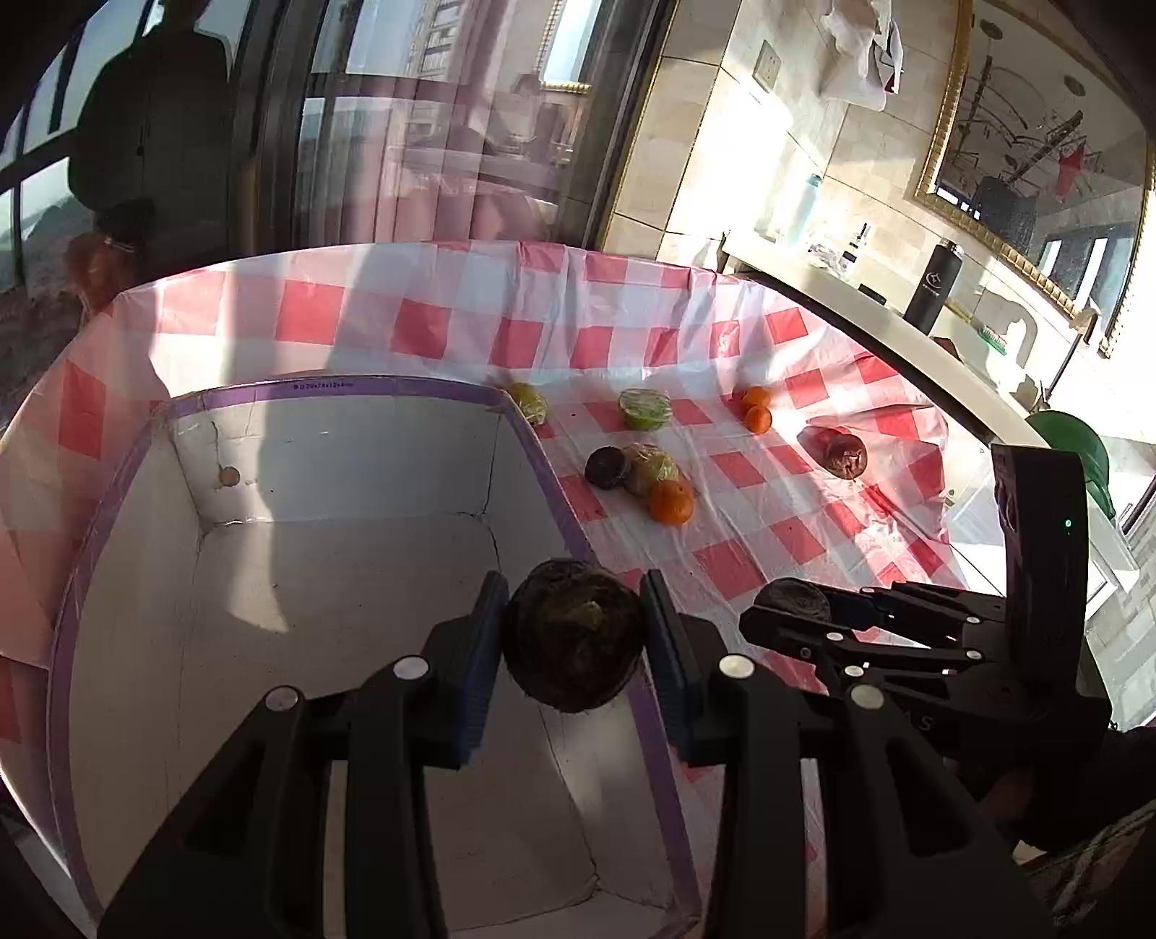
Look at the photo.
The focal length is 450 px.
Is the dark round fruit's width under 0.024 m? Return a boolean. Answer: false
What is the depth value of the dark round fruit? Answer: Roughly 0.097 m from the viewpoint.
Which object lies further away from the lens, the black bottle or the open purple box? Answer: That's the black bottle.
